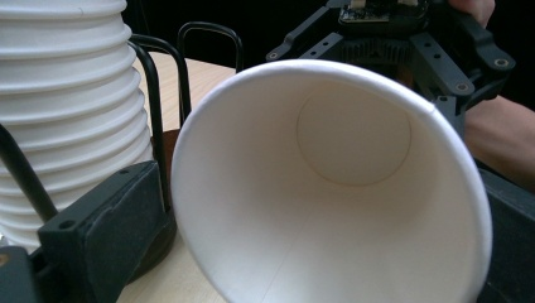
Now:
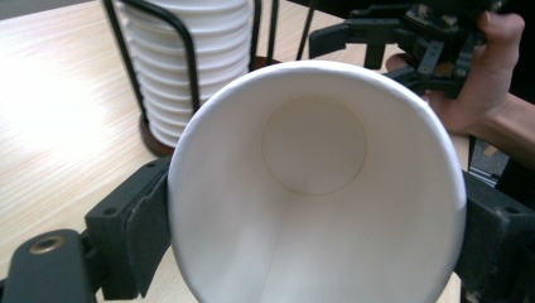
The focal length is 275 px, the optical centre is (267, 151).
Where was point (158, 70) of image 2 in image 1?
out of view
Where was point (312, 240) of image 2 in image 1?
out of view
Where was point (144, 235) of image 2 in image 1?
on the gripper
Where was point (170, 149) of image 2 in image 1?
hidden
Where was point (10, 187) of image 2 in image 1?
out of view
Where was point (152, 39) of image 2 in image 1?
out of view
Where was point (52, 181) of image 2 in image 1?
out of view
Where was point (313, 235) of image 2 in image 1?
out of view
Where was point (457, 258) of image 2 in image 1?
on the gripper
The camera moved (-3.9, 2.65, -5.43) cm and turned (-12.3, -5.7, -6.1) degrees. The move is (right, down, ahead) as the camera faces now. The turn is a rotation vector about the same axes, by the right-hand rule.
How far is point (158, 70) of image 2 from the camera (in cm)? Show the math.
In image 1: out of view, so can't triangulate
Estimated depth: about 18.5 cm
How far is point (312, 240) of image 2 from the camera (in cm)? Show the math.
In image 1: out of view, so can't triangulate
Estimated depth: about 10.3 cm
